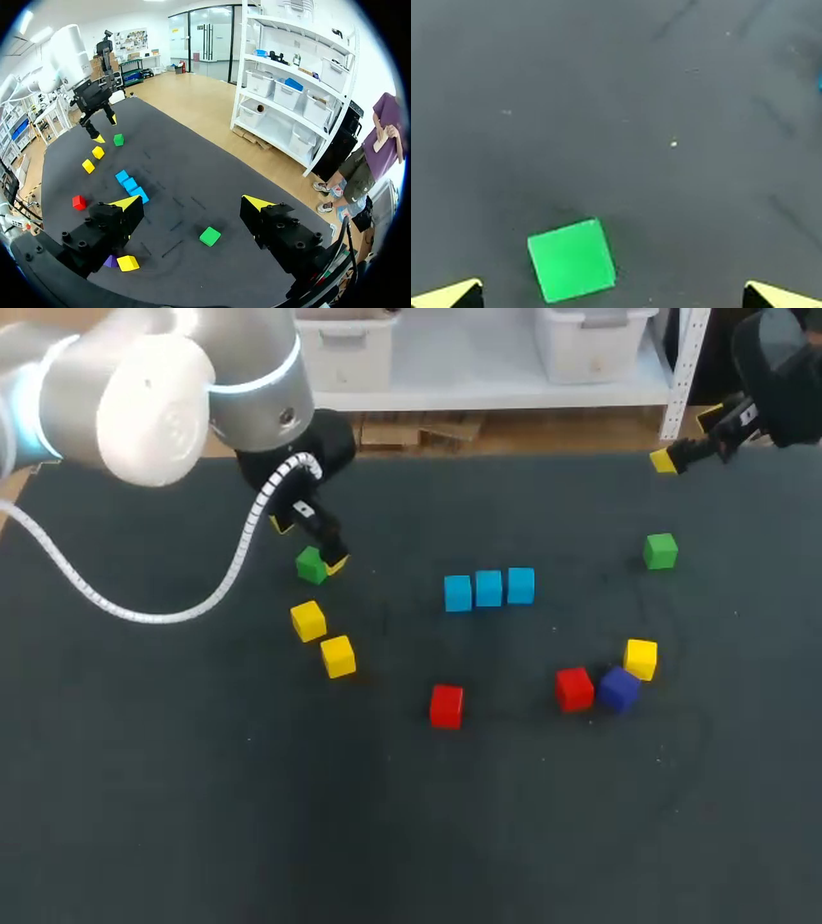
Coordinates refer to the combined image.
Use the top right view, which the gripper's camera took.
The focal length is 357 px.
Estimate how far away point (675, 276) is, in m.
0.167
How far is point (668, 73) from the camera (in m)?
0.185
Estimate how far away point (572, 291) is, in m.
0.141
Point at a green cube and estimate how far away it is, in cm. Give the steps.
Pixel: (570, 257)
Edge pixels: (562, 227), (582, 295)
Size in pixels = sqrt((582 - 562)^2 + (295 - 227)^2) = 71 px
Real size: about 3.0 cm
Depth = focal length * real size / size in pixels = 357 * 3.0 / 71 = 15.1 cm
